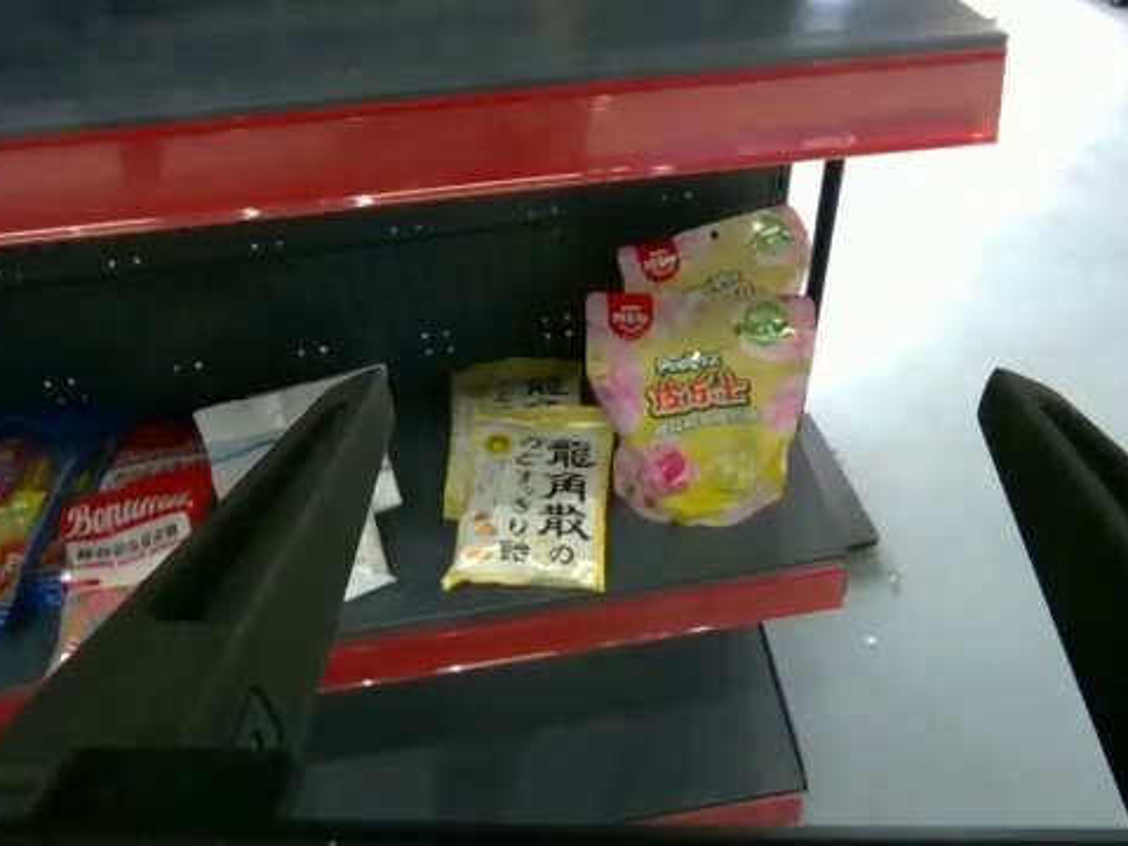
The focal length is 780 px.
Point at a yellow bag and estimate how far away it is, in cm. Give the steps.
Pixel: (539, 466)
Endpoints: (469, 495), (605, 503)
Apparent size = sqrt((605 - 469)^2 + (503 - 495)^2) = 136 px
True size ≈ 11.8 cm
Distance from the camera = focal length * true size / apparent size = 780 * 11.8 / 136 = 67.7 cm
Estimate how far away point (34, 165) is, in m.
0.298
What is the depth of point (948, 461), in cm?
138.8
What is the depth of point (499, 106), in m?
0.313
